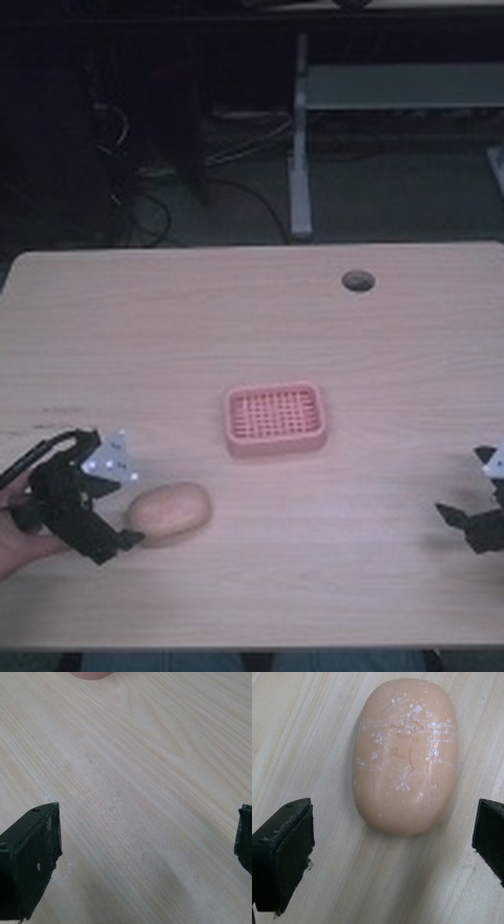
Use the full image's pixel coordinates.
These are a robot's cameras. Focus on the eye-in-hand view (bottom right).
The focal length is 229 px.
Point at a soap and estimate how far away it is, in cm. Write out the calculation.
Location: (405, 756)
Opposite edges: (353, 757), (457, 757)
Size in pixels = 457 - 353 = 104 px
Physical size ≈ 5.7 cm
Distance = focal length · physical size / size in pixels = 229 · 5.7 / 104 = 12.6 cm
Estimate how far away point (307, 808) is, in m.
0.088
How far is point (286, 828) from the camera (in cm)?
7.2
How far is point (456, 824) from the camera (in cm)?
13.9
